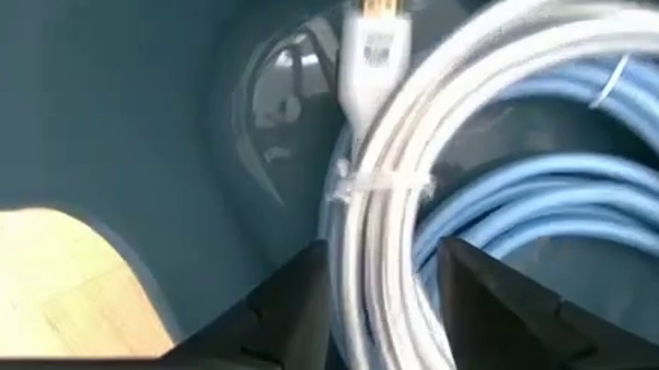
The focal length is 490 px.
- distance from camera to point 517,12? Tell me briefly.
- Approximately 11.8 cm.
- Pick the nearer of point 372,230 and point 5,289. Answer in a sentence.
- The nearer one is point 372,230.
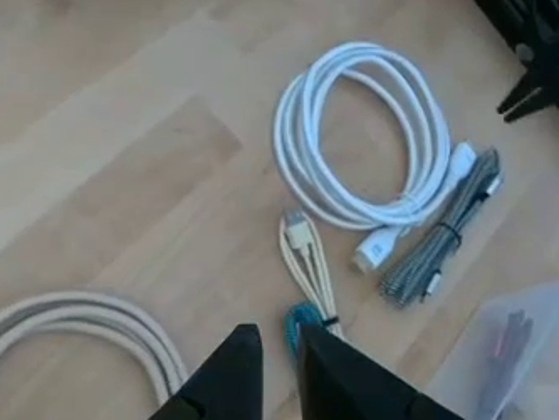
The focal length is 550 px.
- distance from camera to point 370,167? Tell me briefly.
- Approximately 42.3 cm.
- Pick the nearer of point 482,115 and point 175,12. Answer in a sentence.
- The nearer one is point 175,12.
